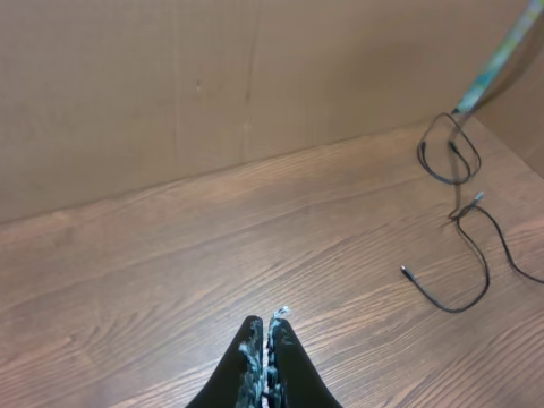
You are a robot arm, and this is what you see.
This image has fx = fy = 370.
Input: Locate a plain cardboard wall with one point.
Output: 134,92
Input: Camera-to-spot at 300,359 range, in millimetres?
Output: ~69 mm
